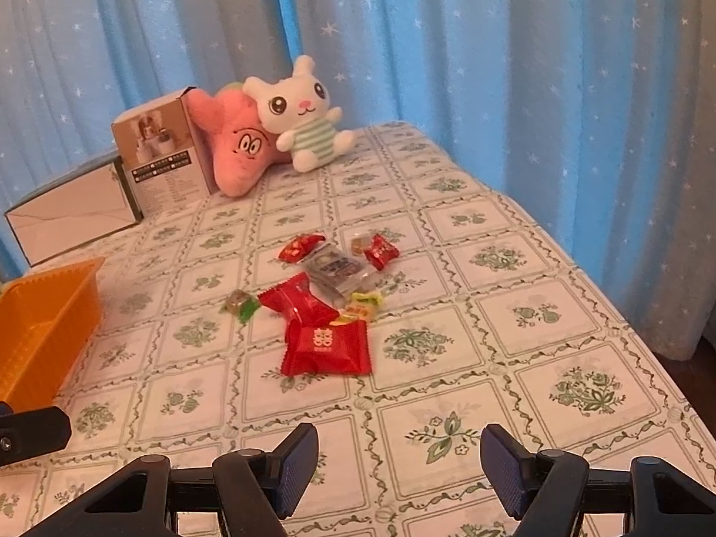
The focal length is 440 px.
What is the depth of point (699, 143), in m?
0.792
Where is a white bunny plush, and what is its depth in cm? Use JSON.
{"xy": [294, 110], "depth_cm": 59.3}
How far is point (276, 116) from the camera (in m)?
0.593
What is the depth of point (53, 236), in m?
0.597
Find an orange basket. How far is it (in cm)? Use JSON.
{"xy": [23, 349], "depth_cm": 42.7}
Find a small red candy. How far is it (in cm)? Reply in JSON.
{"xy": [297, 248], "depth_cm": 46.0}
